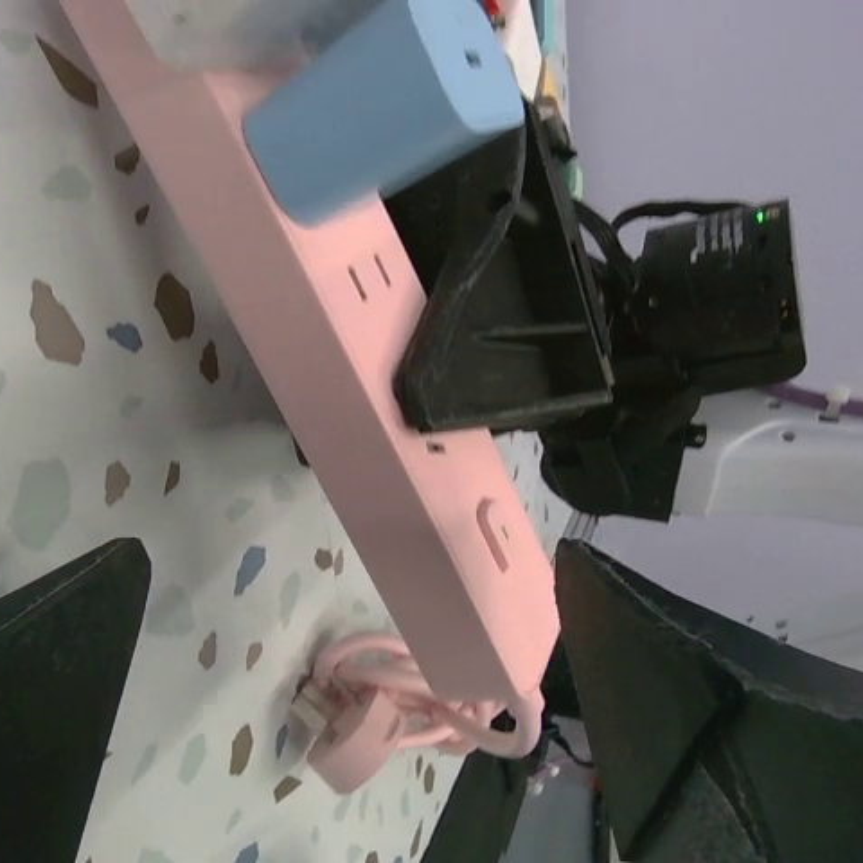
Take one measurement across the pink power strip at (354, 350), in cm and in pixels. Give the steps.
Physical size ≈ 15.8 cm
Edge pixels: (205, 74), (539, 693)
Apparent size = √((539 - 205)² + (693 - 74)²) = 703 px
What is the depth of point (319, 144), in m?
0.133
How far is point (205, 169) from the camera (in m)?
0.139
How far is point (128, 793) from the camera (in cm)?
18.7
